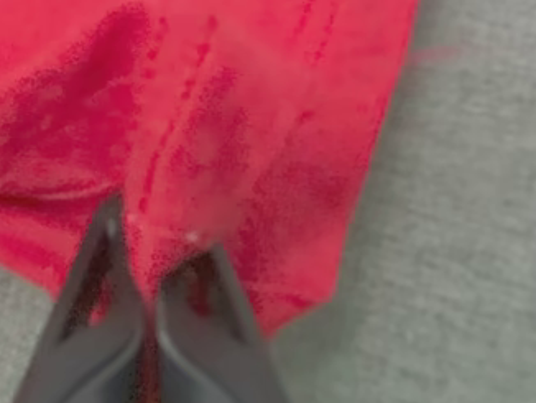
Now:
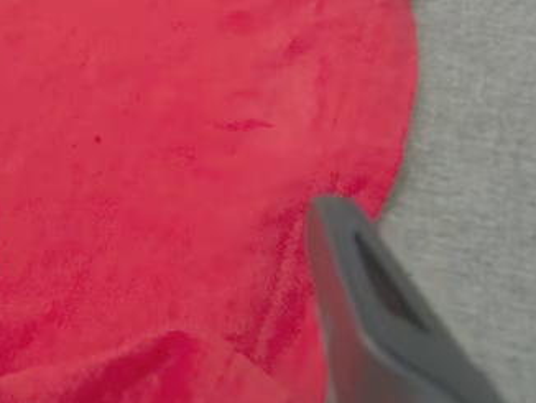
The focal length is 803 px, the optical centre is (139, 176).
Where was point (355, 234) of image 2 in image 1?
moved
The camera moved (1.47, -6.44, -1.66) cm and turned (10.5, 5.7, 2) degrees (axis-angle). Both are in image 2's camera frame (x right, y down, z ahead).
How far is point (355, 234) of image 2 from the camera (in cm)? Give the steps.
In image 1: it moved, so can't triangulate
Depth ≈ 9.7 cm
